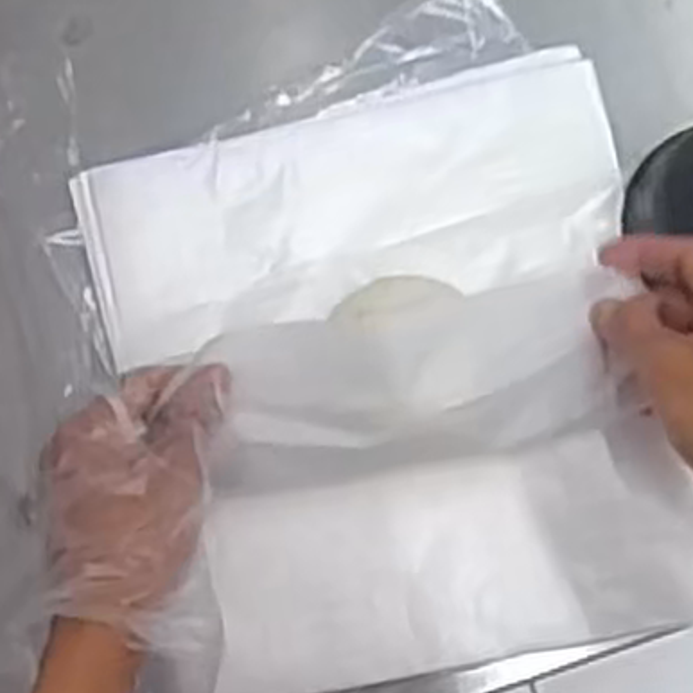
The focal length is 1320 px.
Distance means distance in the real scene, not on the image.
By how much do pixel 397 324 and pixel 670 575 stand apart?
0.555 feet

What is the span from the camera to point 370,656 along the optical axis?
1.991 feet

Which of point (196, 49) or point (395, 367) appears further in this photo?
point (196, 49)

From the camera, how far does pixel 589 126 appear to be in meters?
0.65

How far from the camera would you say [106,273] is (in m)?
0.64

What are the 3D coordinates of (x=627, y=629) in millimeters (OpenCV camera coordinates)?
(126, 128, 604)

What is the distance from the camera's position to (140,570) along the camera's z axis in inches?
20.37

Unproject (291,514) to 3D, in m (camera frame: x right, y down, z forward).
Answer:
(-0.026, 0.079, 0.619)

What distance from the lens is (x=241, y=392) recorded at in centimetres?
58.1

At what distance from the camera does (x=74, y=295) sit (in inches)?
25.34

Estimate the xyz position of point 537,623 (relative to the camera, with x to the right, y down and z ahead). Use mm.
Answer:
(87, 127, 605)

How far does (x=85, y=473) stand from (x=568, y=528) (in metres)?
0.23

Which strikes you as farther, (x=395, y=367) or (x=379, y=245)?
(x=379, y=245)

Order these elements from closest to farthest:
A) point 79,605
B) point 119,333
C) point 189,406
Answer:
point 79,605
point 189,406
point 119,333

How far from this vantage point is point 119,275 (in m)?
0.63

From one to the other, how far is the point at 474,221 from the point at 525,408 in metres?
0.10

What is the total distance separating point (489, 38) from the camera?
668 mm

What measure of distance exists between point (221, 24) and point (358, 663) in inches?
12.87

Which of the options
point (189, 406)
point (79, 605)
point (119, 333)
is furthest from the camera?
point (119, 333)

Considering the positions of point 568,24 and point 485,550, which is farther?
point 568,24

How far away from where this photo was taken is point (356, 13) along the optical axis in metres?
0.69

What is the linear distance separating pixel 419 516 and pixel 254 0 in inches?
10.81

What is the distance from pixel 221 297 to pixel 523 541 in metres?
0.18
